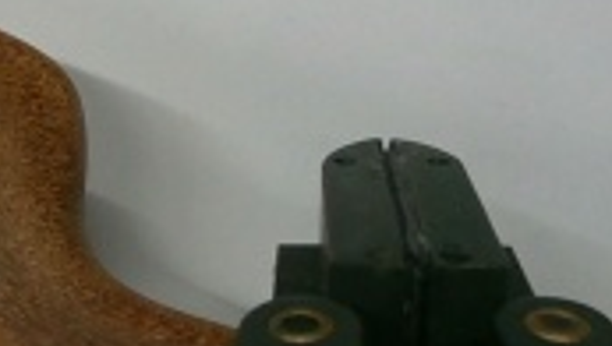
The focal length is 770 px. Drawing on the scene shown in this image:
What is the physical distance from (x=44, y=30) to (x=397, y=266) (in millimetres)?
121

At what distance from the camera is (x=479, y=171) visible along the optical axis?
0.487ft

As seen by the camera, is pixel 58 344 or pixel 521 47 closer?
pixel 58 344

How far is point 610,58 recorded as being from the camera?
0.158m

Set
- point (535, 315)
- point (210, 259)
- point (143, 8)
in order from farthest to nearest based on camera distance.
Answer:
point (143, 8) → point (210, 259) → point (535, 315)

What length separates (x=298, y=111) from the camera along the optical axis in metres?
0.157

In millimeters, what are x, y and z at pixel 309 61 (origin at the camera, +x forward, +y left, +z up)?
(162, -1, 24)

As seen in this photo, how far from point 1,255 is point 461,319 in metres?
0.052

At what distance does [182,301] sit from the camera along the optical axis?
5.53 inches

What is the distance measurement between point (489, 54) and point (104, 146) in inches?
3.21

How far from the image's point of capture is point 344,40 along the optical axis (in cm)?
16.4

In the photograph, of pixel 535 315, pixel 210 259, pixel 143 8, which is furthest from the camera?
pixel 143 8

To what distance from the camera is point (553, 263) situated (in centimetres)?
13.9

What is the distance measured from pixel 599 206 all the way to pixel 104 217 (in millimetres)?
94

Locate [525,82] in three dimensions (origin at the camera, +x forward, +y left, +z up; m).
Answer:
(0.156, -0.045, 0.019)

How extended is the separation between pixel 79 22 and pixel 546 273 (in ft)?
0.365

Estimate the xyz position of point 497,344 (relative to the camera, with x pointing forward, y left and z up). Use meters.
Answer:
(0.071, -0.018, -0.016)

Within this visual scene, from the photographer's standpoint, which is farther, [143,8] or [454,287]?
[143,8]

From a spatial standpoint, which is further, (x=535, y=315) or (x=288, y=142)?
(x=288, y=142)

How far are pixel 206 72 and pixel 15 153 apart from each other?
0.073 m

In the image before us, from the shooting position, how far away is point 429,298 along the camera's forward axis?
0.248ft

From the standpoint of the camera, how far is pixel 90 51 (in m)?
0.166

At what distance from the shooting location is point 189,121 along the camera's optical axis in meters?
0.157
